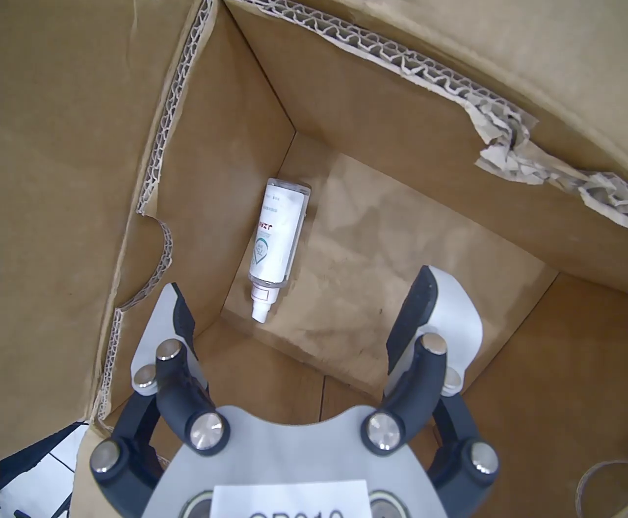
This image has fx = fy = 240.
How broad is the white spray bottle?
1: 7 cm
2: 4 cm
-> 2: 4 cm
Range to the white spray bottle?
1: 21 cm
2: 14 cm
3: 31 cm
-> 1: 21 cm
